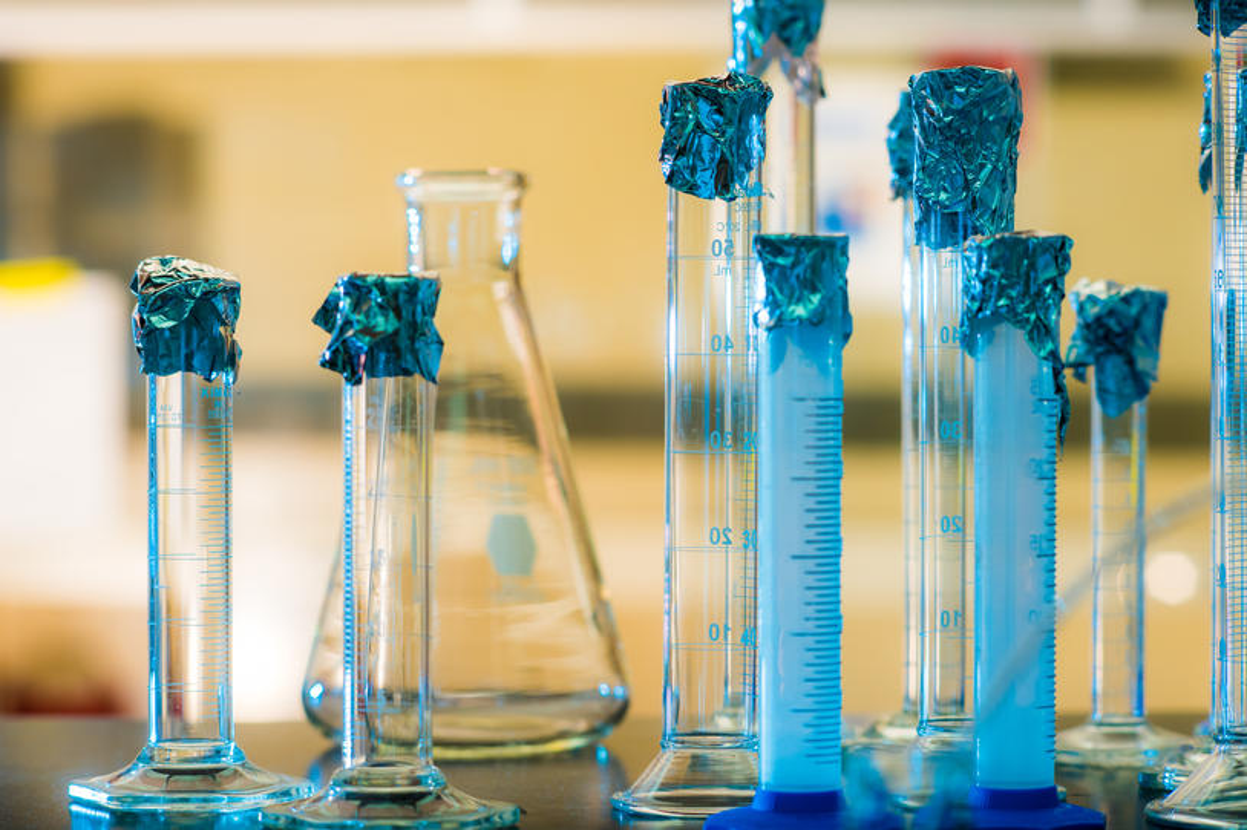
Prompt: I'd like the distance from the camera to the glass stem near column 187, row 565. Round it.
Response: 26 in

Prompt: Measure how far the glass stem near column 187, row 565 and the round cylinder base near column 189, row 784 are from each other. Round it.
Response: 2 in

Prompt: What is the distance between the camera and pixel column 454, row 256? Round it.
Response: 30 in

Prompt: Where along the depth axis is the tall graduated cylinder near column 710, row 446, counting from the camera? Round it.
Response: 25 in

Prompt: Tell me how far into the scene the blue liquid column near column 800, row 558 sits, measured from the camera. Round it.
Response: 24 in

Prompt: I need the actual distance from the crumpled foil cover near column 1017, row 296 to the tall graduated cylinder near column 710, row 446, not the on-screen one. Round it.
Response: 4 in

